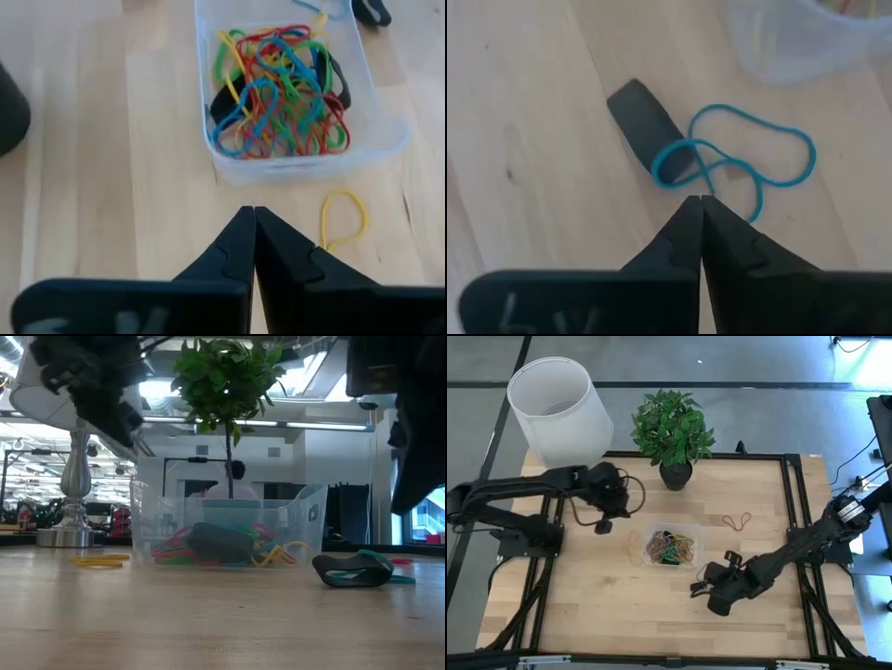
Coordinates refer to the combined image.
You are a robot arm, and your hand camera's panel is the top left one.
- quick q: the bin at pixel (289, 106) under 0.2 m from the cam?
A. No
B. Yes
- A. No
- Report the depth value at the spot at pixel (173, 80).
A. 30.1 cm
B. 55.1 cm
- A. 30.1 cm
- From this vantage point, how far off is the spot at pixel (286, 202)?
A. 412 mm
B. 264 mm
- B. 264 mm
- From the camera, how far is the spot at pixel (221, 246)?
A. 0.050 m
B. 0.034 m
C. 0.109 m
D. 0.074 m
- D. 0.074 m
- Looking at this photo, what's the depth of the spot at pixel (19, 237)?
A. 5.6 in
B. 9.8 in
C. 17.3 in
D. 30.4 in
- B. 9.8 in
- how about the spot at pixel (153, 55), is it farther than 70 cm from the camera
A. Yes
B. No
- B. No
